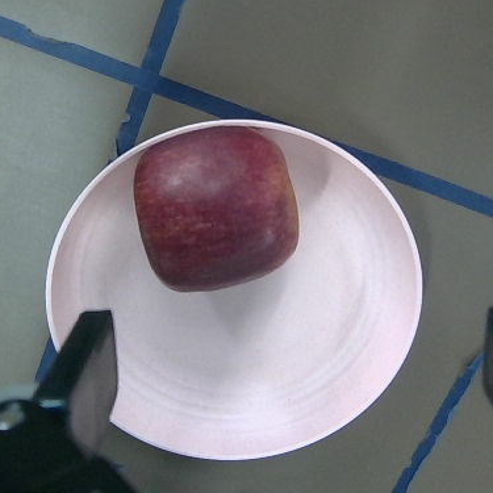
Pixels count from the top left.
1. Relative to my fingertips, how far to the side is the dark red apple seen at <212, 187>? Reply in plain English.
Measured sideways from the fingers, the position of the dark red apple seen at <212, 187> is 31 millimeters left.
2. How much lateral travel brings the tool tip in line with the wide pink plate seen at <253, 368>? Reply in plain English.
Compared with the fingertips, the wide pink plate seen at <253, 368> sits off to the side by 16 millimeters left.
3. The wide pink plate seen at <253, 368>: still ahead of the fingertips after they advance 90 millimeters in the direction they face? Write 1 for yes and 0 for no.
1
